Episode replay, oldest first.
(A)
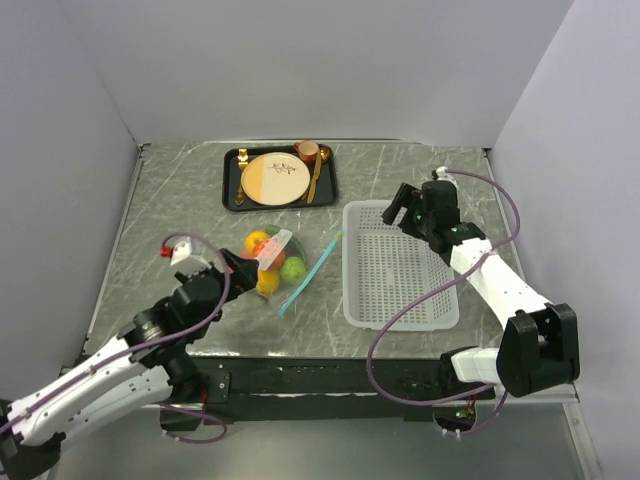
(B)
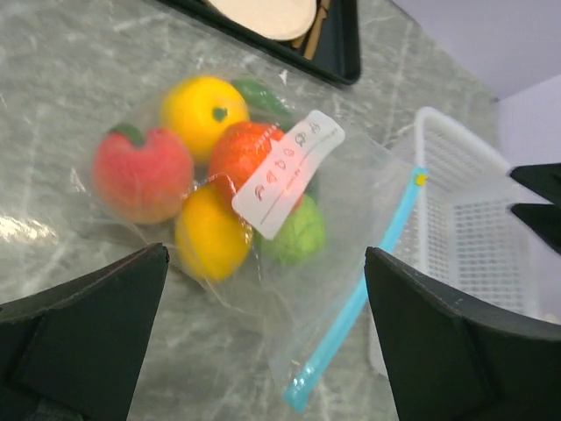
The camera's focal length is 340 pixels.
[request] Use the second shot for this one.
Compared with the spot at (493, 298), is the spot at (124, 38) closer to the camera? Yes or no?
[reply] Yes.
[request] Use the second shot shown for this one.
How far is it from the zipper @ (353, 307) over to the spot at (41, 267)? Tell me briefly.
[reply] roughly 9.3 inches
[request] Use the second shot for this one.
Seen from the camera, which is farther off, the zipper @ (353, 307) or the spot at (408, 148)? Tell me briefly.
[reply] Probably the spot at (408, 148).
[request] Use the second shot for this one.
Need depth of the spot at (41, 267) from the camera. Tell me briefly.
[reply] Its depth is about 9.8 inches.
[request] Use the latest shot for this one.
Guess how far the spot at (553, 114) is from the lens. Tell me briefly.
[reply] I'd estimate 29.5 inches.
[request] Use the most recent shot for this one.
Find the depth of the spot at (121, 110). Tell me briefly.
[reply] Approximately 12.1 inches.
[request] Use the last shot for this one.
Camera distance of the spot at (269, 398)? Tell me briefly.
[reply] Maybe 13.0 inches.
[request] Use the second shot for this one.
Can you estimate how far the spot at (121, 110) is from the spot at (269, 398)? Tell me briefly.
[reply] Somewhere around 11.9 inches.
